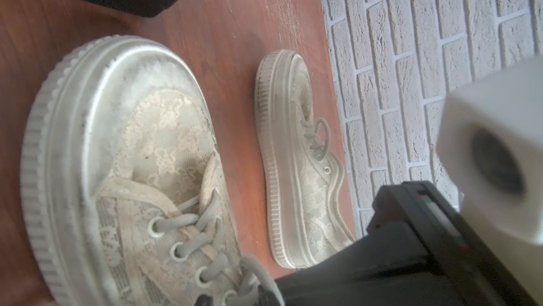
How far does the hand need to go straight ahead to be even with the shoe at pixel (309, 234)? Roughly is fine. Write numbers in words. Answer: thirteen centimetres
Is the shoe at pixel (309, 234) positioned to the left or right of the gripper in this frame? Answer: right
